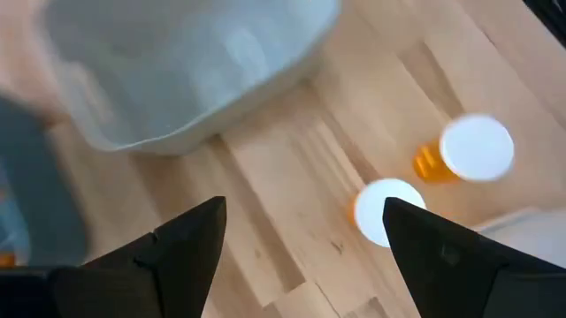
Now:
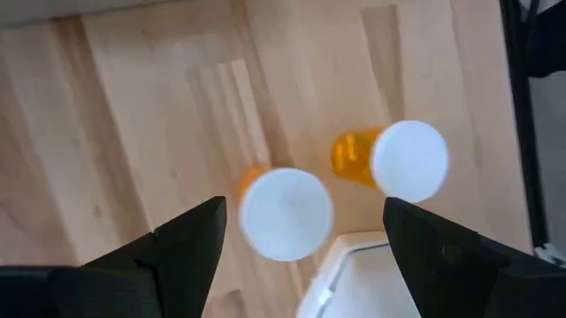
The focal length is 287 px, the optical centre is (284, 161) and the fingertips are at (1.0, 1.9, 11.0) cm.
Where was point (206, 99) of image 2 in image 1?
[307, 157]
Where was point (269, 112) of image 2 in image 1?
[354, 152]
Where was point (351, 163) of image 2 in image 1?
[433, 169]
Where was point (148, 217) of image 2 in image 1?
[291, 252]
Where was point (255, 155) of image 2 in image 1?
[353, 185]
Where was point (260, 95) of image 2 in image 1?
[344, 143]
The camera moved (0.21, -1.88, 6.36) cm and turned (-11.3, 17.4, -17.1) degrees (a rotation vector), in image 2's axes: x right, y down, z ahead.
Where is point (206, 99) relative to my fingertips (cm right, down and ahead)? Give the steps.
In image 1: (307, 157)
Lens distortion: small
With the camera's turn undone = (307, 157) rotated by (11.3, -17.4, 17.1) degrees = (228, 93)
Parallax in x = 228 - 206 = 22 px
Pixels from centre = 228 - 284 = -56 px
Depth = (focal length · move right - pixels from centre · move ahead) / parallax = (287 · 0.21 - (-56) · 6.36) / 22 = (60.27 - (-356.16)) / 22 = 416.43 / 22 = 18.9 cm
Right of the camera = (x - centre x) · depth / focal length = (206 - 284) · 18.9 / 287 = -5.1 cm
Down from the camera = (y - centre y) · depth / focal length = (99 - 161) · 18.9 / 287 = -4.1 cm
Offset = (right, down, depth) - fingertips = (-5.1, -4.1, 18.9) - (1.0, 1.9, 11.0) = (-6.1, -6.0, 7.9) cm
Would closing now pinch that exact spot? no
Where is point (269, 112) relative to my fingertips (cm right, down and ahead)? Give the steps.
In image 1: (354, 152)
Lens distortion: small
With the camera's turn undone = (354, 152) rotated by (11.3, -17.4, 17.1) degrees = (275, 104)
Parallax in y = 104 - 112 = -8 px, too small to triangulate
Depth ≈ 19.9 cm
Right of the camera = (x - centre x) · depth / focal length = (269 - 284) · 19.9 / 287 = -1.0 cm
Down from the camera = (y - centre y) · depth / focal length = (112 - 161) · 19.9 / 287 = -3.4 cm
Offset = (right, down, depth) - fingertips = (-1.0, -3.4, 19.9) - (1.0, 1.9, 11.0) = (-2.0, -5.3, 8.9) cm
Would closing now pinch that exact spot? no
